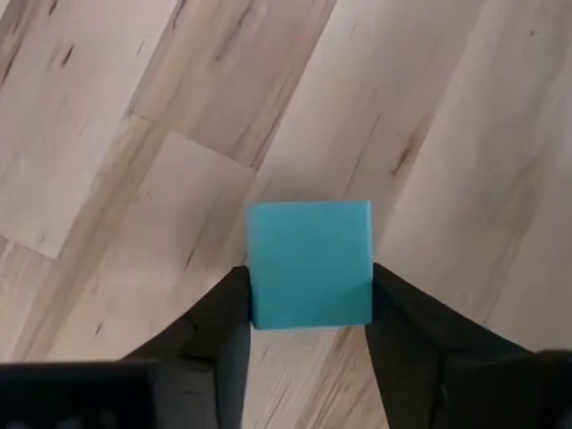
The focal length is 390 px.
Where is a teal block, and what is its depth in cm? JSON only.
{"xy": [308, 237], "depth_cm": 9.3}
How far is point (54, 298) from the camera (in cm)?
11.4
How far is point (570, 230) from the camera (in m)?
0.128
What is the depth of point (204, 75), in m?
0.117
